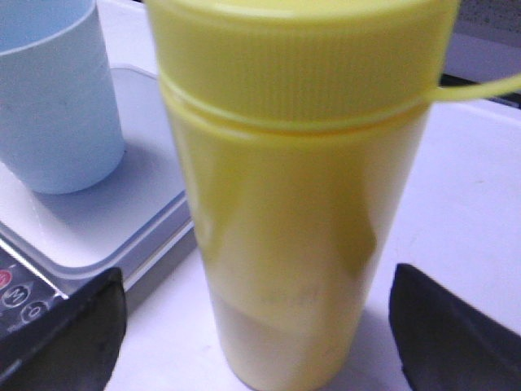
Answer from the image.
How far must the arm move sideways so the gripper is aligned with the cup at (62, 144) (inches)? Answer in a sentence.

The lateral move that lines the hand up with the cup at (62, 144) is 3.6 in to the left.

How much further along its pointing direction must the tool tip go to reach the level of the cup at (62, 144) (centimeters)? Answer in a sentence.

Only counting the approach direction, the cup at (62, 144) is forward of the fingertip plane by 7.7 cm.

